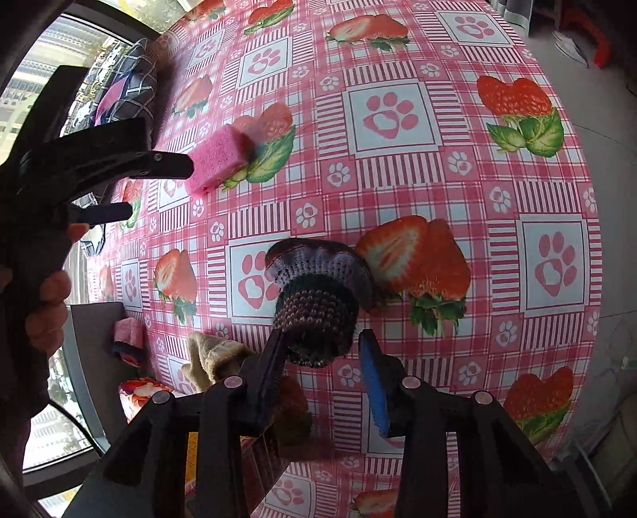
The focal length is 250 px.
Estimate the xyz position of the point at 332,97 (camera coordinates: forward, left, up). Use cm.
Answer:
(16.5, -1.1, 14.4)

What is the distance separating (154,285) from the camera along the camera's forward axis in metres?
0.248

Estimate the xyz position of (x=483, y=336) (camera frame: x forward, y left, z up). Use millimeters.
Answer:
(142, -116, -45)

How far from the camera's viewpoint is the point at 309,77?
17.0 centimetres

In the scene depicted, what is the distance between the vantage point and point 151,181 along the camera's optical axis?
0.253 meters

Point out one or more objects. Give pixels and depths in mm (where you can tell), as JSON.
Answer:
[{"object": "rolled pink towel", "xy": [129, 339], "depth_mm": 266}, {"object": "grey board", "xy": [92, 339]}, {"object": "beige cloth", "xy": [215, 355]}, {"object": "sponge", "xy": [217, 161], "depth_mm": 199}]

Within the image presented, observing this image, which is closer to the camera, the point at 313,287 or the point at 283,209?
the point at 313,287

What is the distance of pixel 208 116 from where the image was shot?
8.26 inches

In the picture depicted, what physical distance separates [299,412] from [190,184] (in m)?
0.237

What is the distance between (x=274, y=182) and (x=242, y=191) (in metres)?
0.033

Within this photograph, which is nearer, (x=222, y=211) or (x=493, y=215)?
(x=493, y=215)

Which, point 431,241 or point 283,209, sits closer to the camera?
point 431,241

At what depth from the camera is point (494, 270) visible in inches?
5.44

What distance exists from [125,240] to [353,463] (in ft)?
1.320

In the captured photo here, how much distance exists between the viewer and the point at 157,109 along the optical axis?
249 millimetres

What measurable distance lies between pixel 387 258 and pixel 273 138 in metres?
0.138

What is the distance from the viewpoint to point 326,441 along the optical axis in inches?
7.37

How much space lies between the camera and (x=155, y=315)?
0.253 metres
